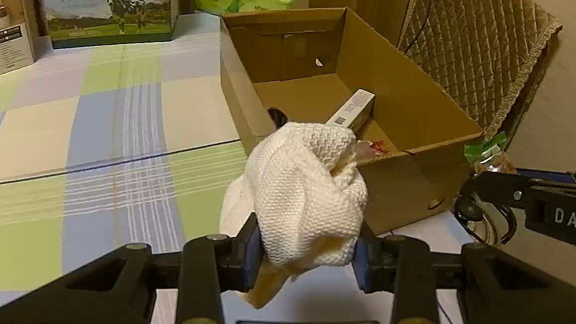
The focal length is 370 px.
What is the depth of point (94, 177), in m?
0.423
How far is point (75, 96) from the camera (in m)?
0.542
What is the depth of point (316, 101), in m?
0.607
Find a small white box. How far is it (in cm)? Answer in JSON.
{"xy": [355, 110], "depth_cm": 51.4}
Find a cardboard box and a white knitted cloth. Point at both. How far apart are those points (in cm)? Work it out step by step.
Cardboard box: pixel (303, 61), depth ≈ 63.1 cm
White knitted cloth: pixel (303, 184), depth ≈ 13.6 cm
Difference in the image plane ≈ 14.1 cm
Depth difference = 63.1 − 13.6 = 49.5 cm
Distance = √(difference in the image plane² + depth difference²) = √(14.1² + 49.5²) = 51.5 cm
